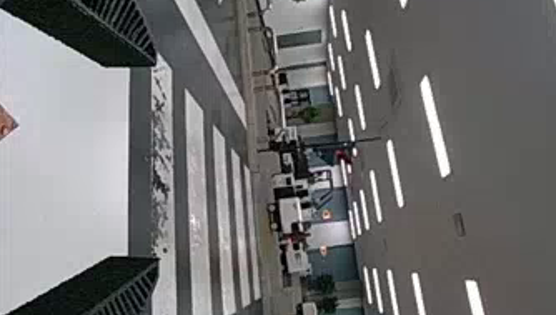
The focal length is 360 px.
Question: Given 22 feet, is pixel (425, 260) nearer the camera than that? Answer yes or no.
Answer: yes

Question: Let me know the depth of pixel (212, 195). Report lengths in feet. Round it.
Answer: 13 feet

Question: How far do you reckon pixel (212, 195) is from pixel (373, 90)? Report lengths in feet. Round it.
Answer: 16 feet

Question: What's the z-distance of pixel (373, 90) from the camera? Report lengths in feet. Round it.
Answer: 25 feet

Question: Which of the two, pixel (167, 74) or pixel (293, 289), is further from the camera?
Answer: pixel (293, 289)

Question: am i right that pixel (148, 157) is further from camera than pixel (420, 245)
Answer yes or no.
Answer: no

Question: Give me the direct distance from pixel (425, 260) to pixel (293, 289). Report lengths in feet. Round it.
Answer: 12 feet

